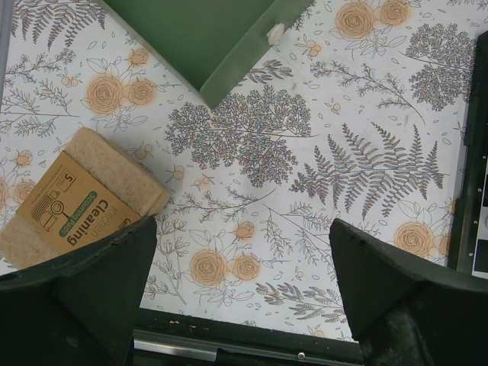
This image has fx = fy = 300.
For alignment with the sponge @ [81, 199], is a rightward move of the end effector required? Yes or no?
no
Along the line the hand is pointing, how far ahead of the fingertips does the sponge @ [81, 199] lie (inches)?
Roughly 3.2 inches ahead of the tips.
